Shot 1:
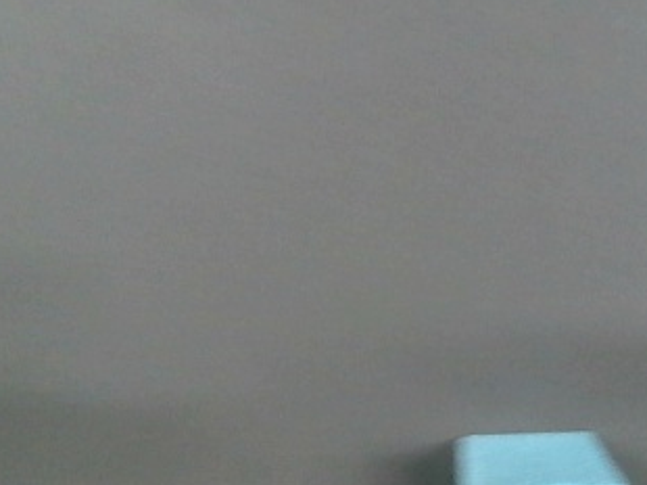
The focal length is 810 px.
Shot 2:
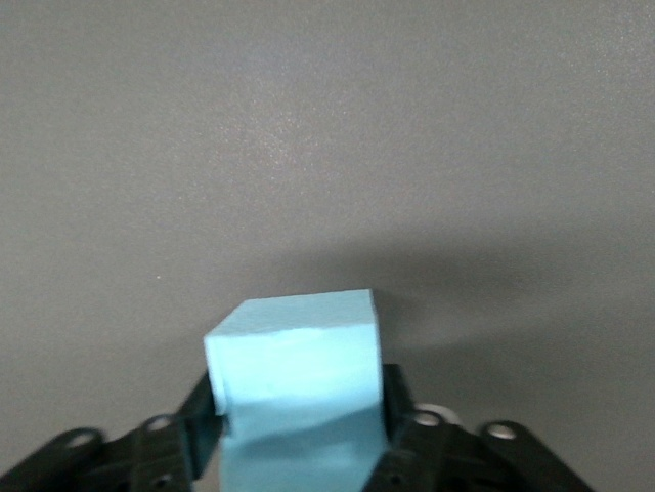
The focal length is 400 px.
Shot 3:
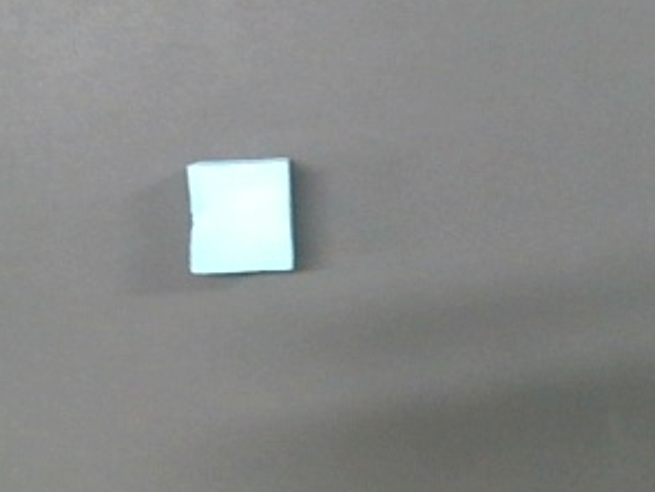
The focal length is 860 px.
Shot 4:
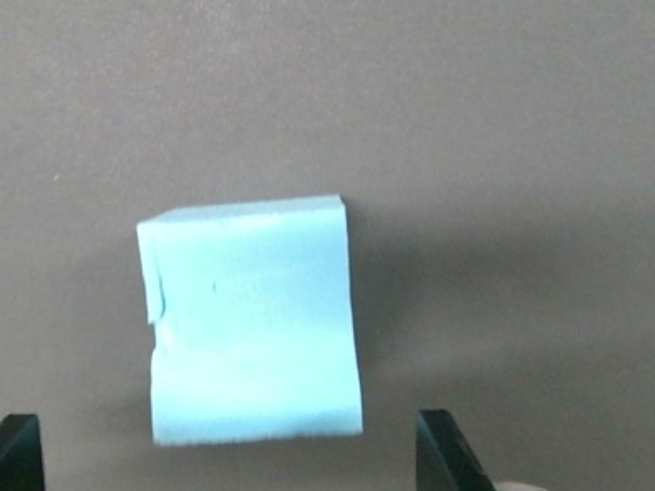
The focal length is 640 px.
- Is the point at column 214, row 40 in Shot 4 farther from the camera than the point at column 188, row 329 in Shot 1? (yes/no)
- No
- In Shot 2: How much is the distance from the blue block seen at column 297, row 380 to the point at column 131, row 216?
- 11.7cm
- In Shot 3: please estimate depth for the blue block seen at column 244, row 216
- 49.0cm
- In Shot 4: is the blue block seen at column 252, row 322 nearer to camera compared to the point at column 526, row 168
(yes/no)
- Yes
